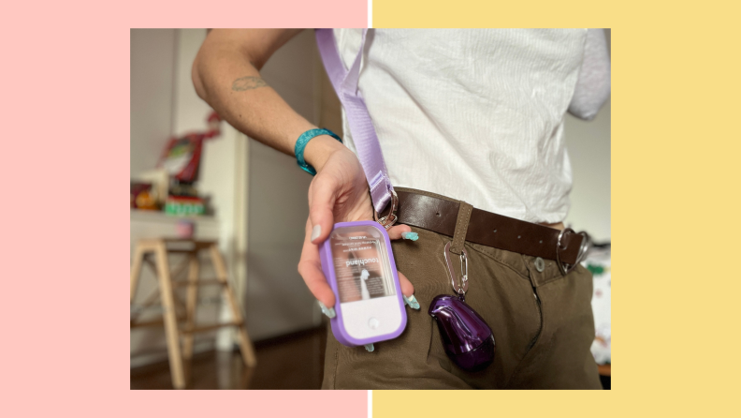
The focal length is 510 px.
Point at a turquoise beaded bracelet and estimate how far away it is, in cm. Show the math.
Position in the image: (303, 145)
Edge pixels: (298, 166), (322, 129)
Span in pixels = √((322 - 298)² + (166 - 129)²) = 44 px
Real span ≈ 4.1 cm
Depth = focal length × real span / span in pixels = 510 × 4.1 / 44 = 47.5 cm
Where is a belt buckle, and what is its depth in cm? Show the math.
Position in the image: (578, 257)
Edge pixels: (561, 274), (578, 232)
Span in pixels = √((578 - 561)² + (274 - 232)²) = 45 px
Real span ≈ 5.2 cm
Depth = focal length × real span / span in pixels = 510 × 5.2 / 45 = 58.9 cm
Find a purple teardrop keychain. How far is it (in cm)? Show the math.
Position in the image: (462, 323)
Edge pixels: (445, 246), (475, 370)
Span in pixels = √((475 - 445)² + (370 - 246)²) = 128 px
Real span ≈ 11.0 cm
Depth = focal length × real span / span in pixels = 510 × 11.0 / 128 = 43.8 cm
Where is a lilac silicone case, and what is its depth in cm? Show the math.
Position in the image: (333, 285)
Edge pixels: (350, 222), (367, 343)
Span in pixels = √((367 - 350)² + (343 - 222)²) = 122 px
Real span ≈ 9.5 cm
Depth = focal length × real span / span in pixels = 510 × 9.5 / 122 = 39.7 cm
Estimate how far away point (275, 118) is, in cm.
50.3
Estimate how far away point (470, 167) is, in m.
0.522
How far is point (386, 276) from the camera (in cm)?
43.4
